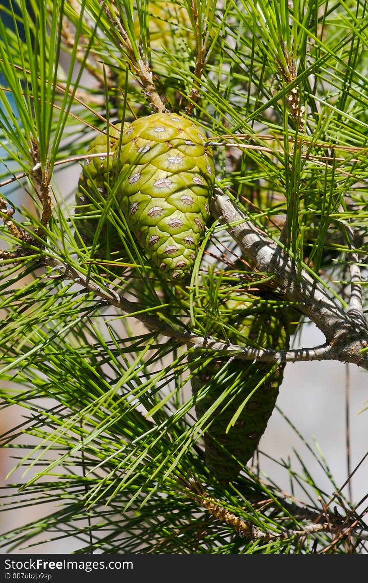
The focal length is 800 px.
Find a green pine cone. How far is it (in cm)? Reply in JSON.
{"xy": [242, 376], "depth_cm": 40.4}
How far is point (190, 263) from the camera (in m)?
0.352
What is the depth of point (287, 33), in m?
0.369
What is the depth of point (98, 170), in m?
0.389
